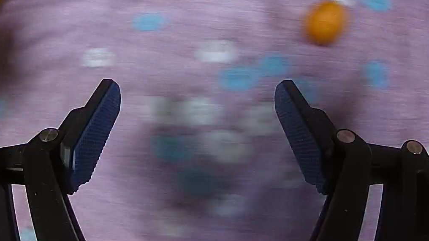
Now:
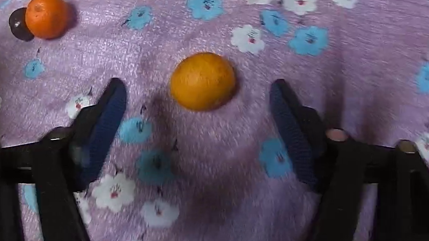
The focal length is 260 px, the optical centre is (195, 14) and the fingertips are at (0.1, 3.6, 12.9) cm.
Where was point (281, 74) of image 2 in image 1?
[368, 23]
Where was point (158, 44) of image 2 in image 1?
out of view
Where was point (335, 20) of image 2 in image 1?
out of view
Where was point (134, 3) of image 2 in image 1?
out of view
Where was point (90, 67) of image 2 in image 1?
[220, 17]
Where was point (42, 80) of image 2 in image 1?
[164, 31]
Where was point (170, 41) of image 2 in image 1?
out of view
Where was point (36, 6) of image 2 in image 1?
out of view
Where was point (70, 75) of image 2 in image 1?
[198, 25]
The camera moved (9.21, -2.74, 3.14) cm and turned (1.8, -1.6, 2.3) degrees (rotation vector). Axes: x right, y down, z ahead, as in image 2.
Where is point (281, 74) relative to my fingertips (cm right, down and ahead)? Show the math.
In image 1: (368, 23)
Lens distortion: too large to triangulate
Depth by eye: about 13.7 cm
Right of the camera: about 4.8 cm
Down from the camera: about 3.4 cm
From the fingertips = (right, down, depth) - fingertips = (4.8, 3.4, 13.7) - (0.1, 3.6, 12.9) = (4.7, -0.2, 0.8) cm
Between the fingers? maybe
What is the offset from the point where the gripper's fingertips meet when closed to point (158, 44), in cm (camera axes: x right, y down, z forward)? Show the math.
In image 1: out of view, so can't triangulate
Depth by eye: about 16.1 cm
Right of the camera = (x - centre x) * depth / focal length = (158 - 195) * 16.1 / 260 = -2.3 cm
Down from the camera = (y - centre y) * depth / focal length = (44 - 14) * 16.1 / 260 = 1.9 cm
From the fingertips = (right, down, depth) - fingertips = (-2.3, 1.9, 16.1) - (0.1, 3.6, 12.9) = (-2.4, -1.7, 3.2) cm
Between the fingers? no
